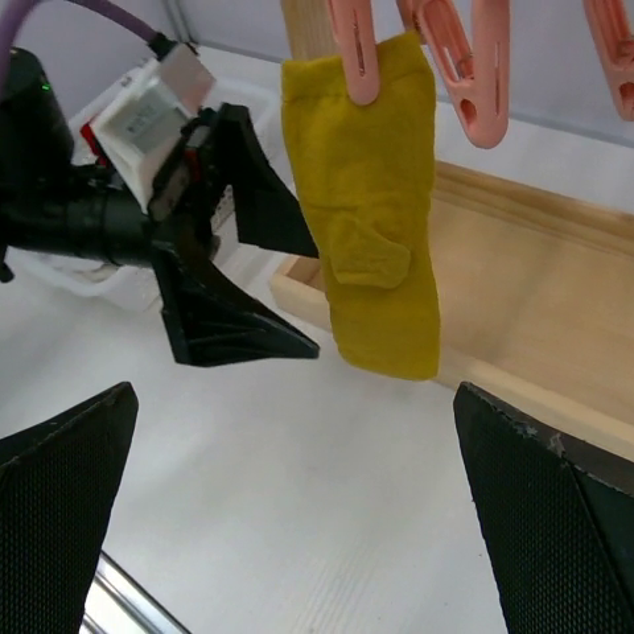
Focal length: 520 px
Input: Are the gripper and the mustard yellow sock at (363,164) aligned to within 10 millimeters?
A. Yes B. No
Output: B
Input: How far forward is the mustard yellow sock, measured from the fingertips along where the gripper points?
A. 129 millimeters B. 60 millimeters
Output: A
